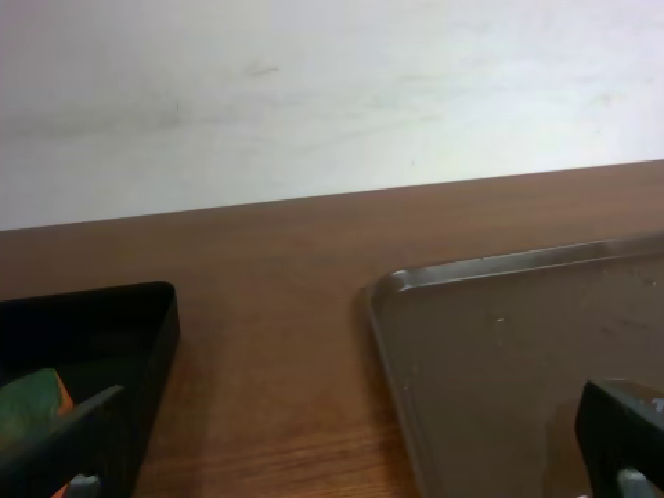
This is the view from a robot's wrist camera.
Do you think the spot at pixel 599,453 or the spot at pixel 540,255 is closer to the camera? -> the spot at pixel 599,453
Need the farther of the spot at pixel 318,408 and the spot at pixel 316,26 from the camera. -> the spot at pixel 316,26
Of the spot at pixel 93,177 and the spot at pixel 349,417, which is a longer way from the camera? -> the spot at pixel 93,177
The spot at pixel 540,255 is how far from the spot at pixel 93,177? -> 0.536 m
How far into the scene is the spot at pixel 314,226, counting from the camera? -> 0.546 m
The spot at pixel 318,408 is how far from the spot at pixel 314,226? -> 0.274 m
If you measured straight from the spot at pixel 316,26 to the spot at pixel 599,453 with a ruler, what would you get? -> 0.523 m
